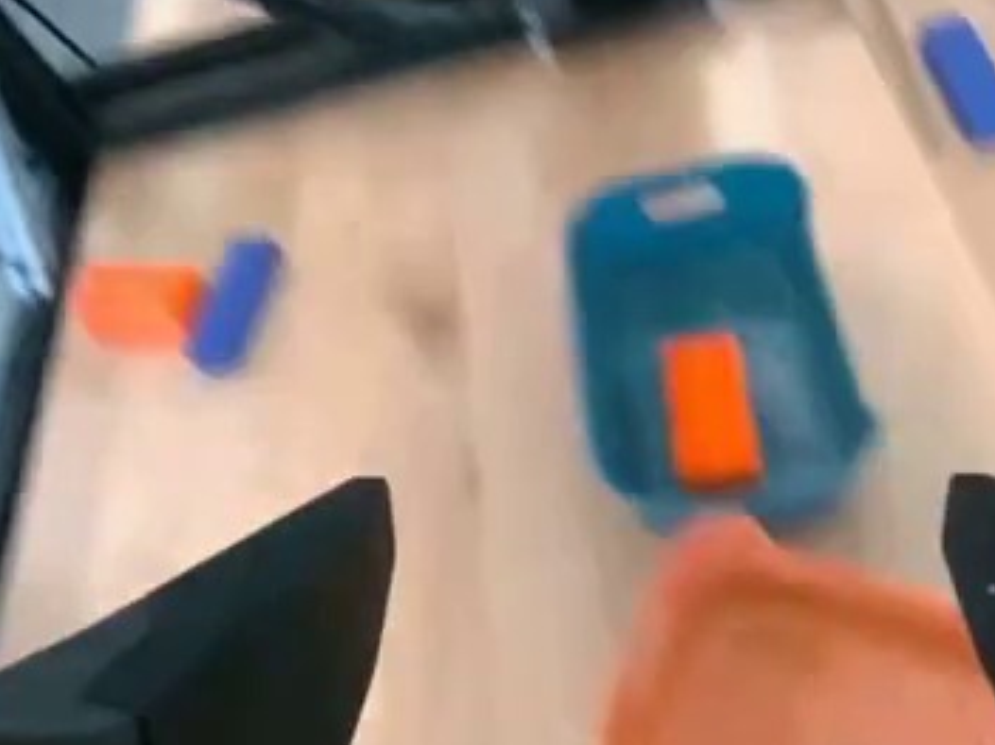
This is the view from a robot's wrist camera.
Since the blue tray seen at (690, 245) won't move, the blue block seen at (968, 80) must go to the left in the image to meet it.
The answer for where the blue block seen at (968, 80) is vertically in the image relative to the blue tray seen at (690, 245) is up.
